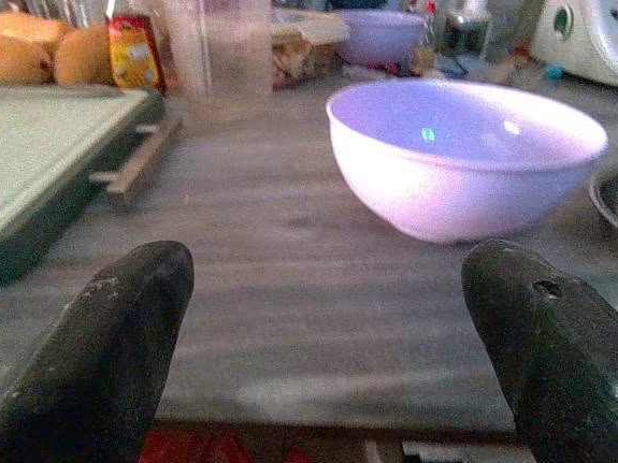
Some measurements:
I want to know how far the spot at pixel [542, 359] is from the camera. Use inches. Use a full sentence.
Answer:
The spot at pixel [542, 359] has a depth from the camera of 3in.
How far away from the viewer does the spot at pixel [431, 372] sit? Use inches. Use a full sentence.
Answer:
The estimated depth of the spot at pixel [431, 372] from the camera is 7in.
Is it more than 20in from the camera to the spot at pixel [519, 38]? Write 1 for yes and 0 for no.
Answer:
1
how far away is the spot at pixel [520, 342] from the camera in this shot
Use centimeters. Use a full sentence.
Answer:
Measured from the camera, the spot at pixel [520, 342] is 8cm away.
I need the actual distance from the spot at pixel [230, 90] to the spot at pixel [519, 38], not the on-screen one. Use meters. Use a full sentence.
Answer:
The direct distance between the spot at pixel [230, 90] and the spot at pixel [519, 38] works out to 0.51m.
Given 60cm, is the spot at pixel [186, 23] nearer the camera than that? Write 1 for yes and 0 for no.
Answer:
1
